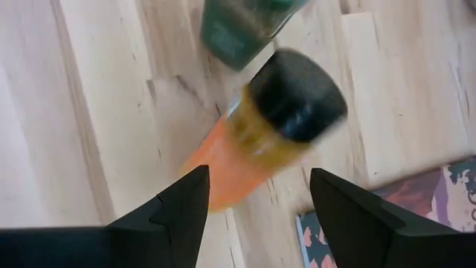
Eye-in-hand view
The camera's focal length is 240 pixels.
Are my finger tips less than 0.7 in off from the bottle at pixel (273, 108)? No.
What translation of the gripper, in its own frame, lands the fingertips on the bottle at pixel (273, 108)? Right by 0.2 in, up by 1.2 in and forward by 0.3 in.
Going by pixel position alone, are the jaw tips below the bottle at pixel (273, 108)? Yes.
